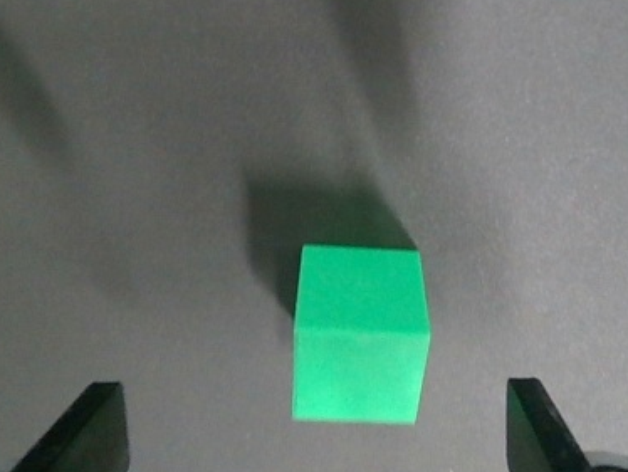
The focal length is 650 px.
How far forward, along the gripper's axis, is the green cube from the tips of the jaws?
Answer:
Roughly 1 cm.
From the wrist camera's point of view, how high or low is the green cube relative to the gripper's aim?
Answer:
Offset is 3 cm up.
Left or right: where is the green cube relative to the jaws?
Answer:
I'm going with right.
